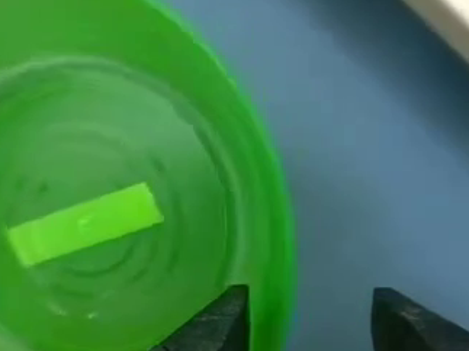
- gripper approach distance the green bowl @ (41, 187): 2.8 cm
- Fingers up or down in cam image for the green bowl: Up
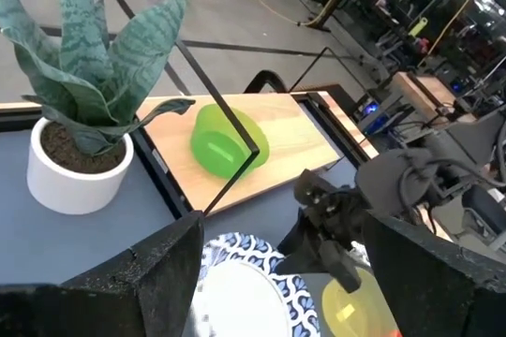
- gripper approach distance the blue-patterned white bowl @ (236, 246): 25.2 cm
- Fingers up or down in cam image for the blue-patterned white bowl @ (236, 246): Down
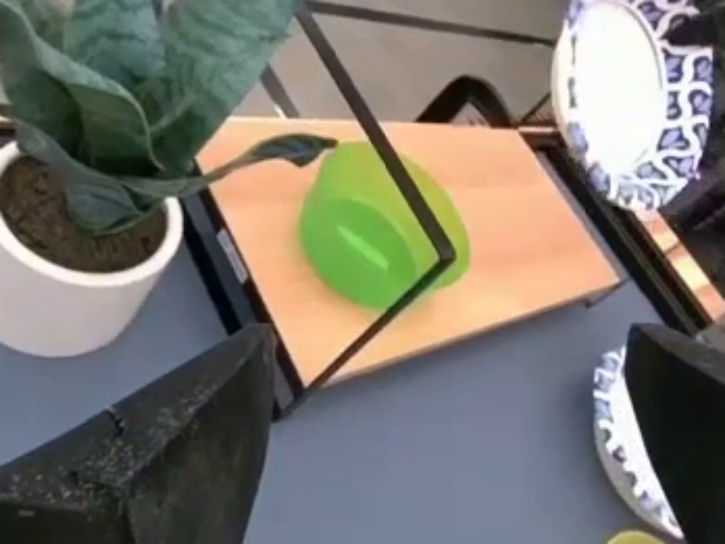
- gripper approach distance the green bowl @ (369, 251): 28.5 cm
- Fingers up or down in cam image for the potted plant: Up
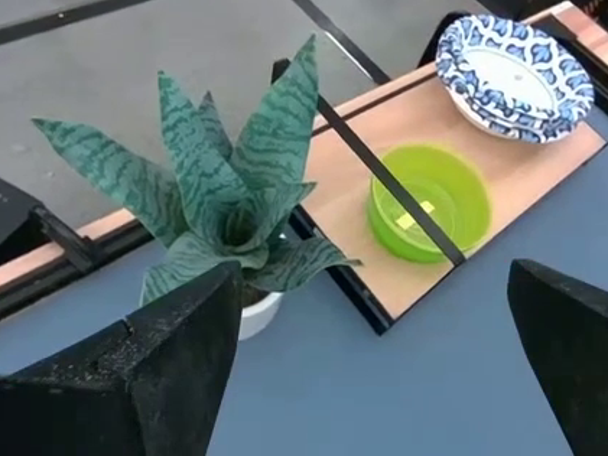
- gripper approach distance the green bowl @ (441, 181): 38.3 cm
